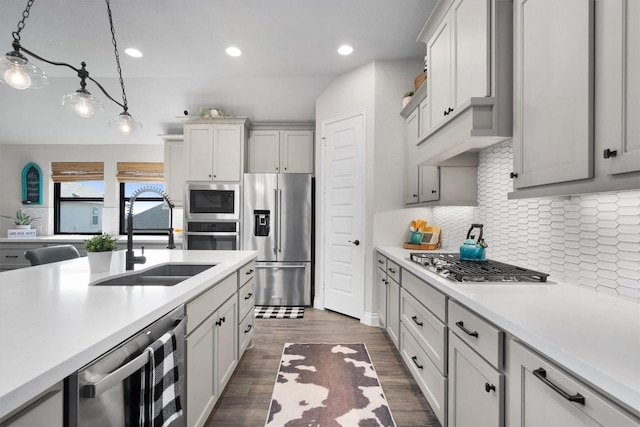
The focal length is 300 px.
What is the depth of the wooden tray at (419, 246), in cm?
292.3
